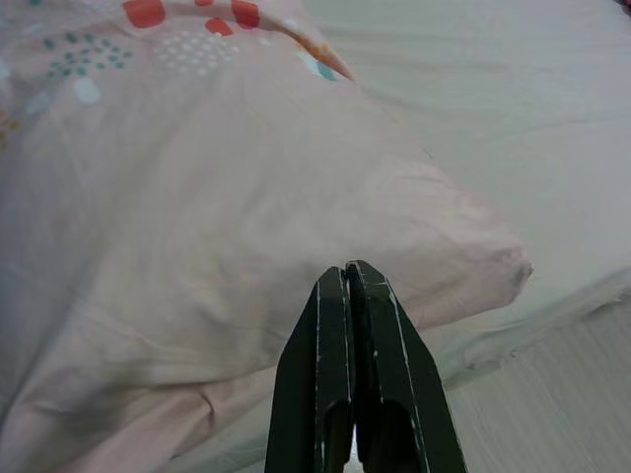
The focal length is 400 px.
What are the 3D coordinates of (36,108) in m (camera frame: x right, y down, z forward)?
(-0.158, -0.070, 0.220)

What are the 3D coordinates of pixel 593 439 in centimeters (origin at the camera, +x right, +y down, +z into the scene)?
(55.6, 41.7, 79.5)

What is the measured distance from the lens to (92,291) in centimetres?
17.5

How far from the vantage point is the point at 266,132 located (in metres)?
0.234

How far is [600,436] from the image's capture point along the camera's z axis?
0.804 metres

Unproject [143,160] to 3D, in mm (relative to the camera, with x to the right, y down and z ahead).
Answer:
(-92, -39, 208)

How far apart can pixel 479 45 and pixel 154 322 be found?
0.546 meters

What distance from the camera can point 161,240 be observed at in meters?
0.190

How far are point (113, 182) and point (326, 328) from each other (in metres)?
0.167

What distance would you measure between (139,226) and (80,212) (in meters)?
0.030

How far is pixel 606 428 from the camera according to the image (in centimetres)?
81.2

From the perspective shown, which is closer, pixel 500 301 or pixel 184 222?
pixel 184 222

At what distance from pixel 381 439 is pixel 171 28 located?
0.913 ft

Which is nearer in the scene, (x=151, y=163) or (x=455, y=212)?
(x=151, y=163)

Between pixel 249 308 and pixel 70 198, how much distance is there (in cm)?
10.4

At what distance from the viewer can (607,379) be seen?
0.854m

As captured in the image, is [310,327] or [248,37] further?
[248,37]

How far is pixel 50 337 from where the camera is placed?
16.7 centimetres

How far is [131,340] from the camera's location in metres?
0.174

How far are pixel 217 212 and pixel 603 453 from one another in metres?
0.972

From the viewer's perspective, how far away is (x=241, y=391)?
23.6 centimetres

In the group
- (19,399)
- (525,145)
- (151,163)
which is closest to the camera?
(19,399)

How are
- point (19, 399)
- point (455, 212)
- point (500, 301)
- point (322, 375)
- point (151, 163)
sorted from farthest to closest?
point (500, 301), point (455, 212), point (151, 163), point (19, 399), point (322, 375)
